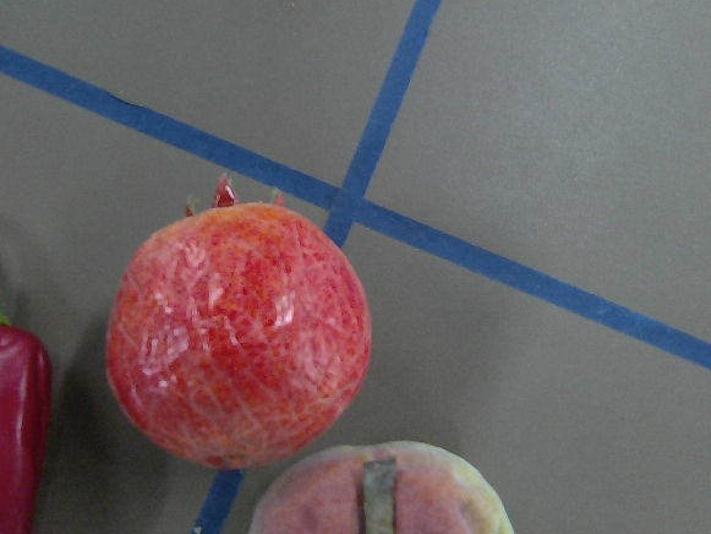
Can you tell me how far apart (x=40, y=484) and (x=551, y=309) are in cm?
20.0

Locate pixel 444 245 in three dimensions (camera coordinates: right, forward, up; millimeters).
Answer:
(35, 222, 8)

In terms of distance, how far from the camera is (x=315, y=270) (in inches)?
5.96

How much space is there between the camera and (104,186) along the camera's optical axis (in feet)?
0.697

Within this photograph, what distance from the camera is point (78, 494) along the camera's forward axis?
200mm

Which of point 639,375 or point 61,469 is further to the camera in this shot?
point 639,375

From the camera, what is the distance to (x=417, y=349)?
0.217m

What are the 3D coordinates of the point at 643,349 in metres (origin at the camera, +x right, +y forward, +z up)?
(0.114, 0.226, -0.033)

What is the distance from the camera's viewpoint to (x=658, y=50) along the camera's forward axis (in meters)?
0.240

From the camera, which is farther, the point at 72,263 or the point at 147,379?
the point at 72,263

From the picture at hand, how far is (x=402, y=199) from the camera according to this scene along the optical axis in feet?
0.731

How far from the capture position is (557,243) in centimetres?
22.7

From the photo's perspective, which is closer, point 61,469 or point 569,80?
point 61,469

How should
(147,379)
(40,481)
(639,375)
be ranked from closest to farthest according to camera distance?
(147,379), (40,481), (639,375)

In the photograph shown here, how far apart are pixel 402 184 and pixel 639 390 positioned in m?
0.123

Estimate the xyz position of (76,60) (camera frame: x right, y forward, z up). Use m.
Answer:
(-0.108, 0.216, 0.080)

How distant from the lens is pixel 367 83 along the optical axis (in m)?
0.226

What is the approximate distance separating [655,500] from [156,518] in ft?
0.617

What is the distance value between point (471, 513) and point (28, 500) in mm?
138

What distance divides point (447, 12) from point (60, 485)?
9.24 inches

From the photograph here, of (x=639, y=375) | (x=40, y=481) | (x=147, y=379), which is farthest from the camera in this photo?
(x=639, y=375)

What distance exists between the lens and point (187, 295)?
142mm

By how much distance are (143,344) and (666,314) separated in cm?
19.7
